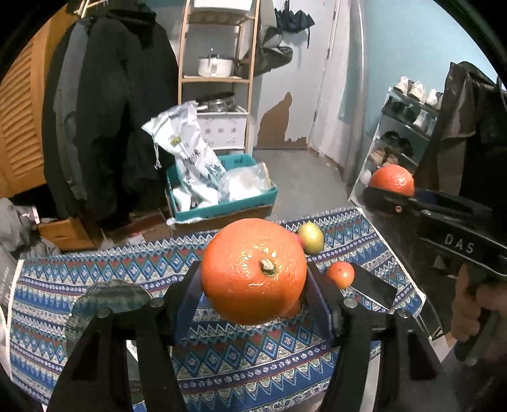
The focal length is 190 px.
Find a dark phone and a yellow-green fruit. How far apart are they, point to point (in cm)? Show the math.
Dark phone: pixel (372, 287), depth ~ 38.9 cm
Yellow-green fruit: pixel (311, 238), depth ~ 43.5 cm
Gap across the image ~ 20.4 cm
Depth gap = 43.5 - 38.9 = 4.6 cm
Distance = sqrt(gap across the image**2 + depth gap**2) = sqrt(20.4**2 + 4.6**2) = 20.9 cm
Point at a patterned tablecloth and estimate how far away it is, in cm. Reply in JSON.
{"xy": [222, 355], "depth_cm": 26.1}
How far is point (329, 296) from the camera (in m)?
0.077
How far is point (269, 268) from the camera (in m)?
0.084
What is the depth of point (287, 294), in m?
0.088
